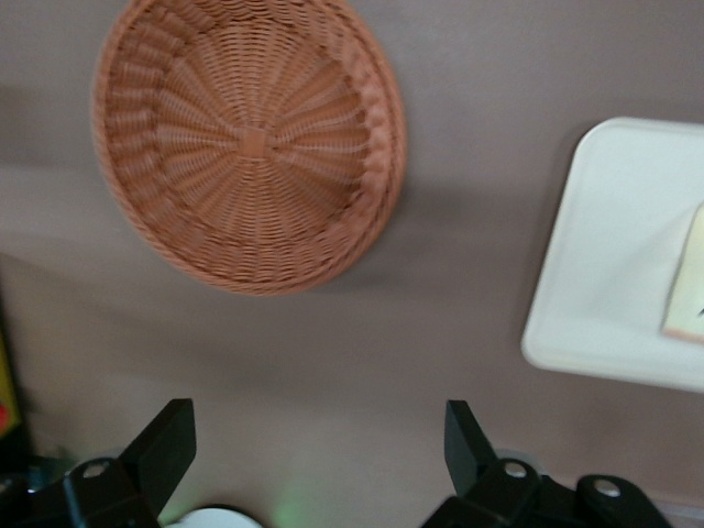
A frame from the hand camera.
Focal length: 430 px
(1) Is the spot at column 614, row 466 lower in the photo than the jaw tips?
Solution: yes
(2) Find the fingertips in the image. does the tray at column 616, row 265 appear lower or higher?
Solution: higher
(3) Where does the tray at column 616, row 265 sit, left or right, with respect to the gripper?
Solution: right
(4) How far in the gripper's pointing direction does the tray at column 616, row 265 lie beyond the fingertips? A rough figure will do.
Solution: about 275 millimeters
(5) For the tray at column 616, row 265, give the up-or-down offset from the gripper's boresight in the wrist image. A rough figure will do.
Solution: up 11 millimeters
